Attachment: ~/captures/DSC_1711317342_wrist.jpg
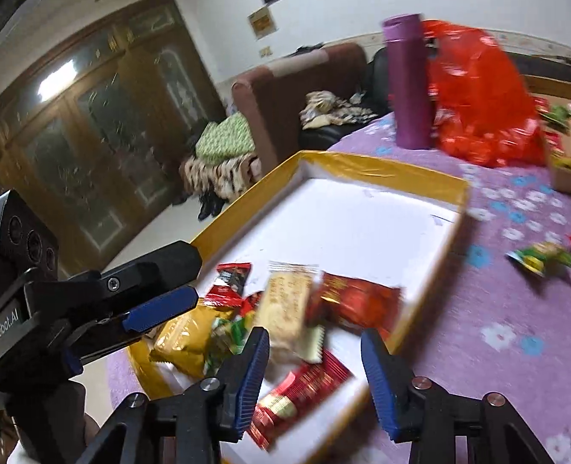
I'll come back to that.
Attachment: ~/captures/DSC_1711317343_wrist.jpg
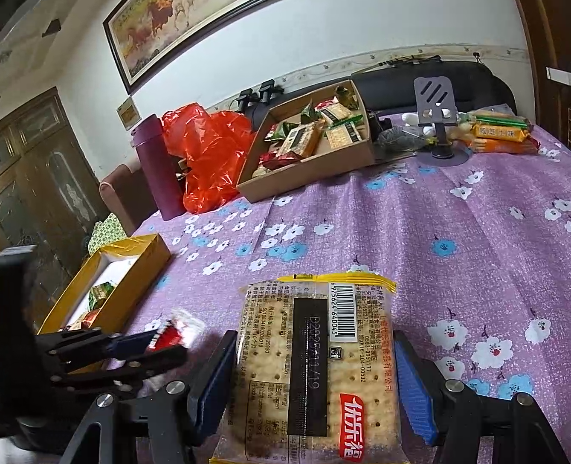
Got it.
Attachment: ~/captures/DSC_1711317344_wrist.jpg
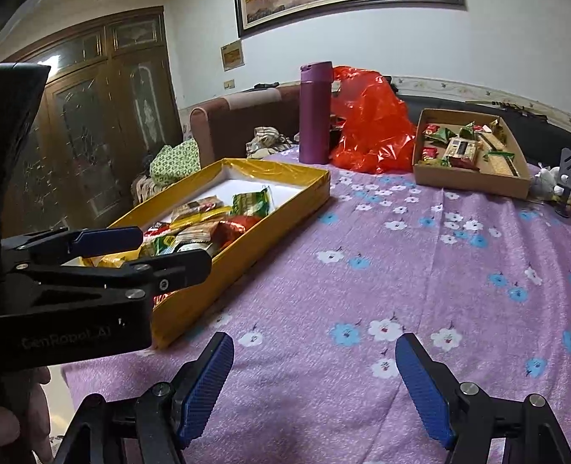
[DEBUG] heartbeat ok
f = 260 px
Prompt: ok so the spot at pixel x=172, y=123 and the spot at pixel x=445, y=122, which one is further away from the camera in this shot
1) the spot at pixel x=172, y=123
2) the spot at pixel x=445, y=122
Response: 1

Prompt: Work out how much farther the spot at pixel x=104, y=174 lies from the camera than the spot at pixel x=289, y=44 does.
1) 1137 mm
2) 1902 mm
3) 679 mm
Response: 3

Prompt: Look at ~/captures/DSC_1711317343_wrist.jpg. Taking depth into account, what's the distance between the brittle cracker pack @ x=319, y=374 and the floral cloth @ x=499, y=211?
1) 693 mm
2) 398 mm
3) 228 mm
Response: 3

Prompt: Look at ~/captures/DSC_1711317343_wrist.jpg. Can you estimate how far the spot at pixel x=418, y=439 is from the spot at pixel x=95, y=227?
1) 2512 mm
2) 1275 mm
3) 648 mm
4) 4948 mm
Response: 1

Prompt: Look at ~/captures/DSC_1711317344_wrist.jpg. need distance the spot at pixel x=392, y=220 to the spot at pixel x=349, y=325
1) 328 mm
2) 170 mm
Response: 2

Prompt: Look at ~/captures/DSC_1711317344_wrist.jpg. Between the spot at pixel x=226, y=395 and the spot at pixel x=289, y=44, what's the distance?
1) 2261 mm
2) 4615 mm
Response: 1

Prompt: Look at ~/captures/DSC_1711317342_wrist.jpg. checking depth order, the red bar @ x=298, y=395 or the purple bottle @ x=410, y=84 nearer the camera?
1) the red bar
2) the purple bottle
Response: 1

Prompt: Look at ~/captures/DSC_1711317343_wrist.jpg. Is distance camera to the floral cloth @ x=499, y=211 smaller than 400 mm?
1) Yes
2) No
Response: 1

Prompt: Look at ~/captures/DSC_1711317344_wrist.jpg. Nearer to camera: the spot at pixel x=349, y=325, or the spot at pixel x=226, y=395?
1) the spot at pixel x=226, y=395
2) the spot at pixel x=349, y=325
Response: 1

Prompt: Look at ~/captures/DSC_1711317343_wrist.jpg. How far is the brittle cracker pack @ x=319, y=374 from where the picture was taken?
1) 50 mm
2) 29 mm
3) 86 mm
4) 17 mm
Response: 3

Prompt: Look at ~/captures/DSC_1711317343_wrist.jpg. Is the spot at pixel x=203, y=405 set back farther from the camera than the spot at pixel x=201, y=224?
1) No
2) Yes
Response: 1

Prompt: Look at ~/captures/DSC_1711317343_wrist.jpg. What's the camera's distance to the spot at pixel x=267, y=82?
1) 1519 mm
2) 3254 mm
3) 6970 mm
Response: 1

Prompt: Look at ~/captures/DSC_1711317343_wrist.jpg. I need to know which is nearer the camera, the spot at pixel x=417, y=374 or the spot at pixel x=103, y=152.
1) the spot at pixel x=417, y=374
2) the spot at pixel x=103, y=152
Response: 1

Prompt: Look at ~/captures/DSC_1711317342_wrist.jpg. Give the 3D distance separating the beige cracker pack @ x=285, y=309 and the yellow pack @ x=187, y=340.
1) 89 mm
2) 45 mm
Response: 1

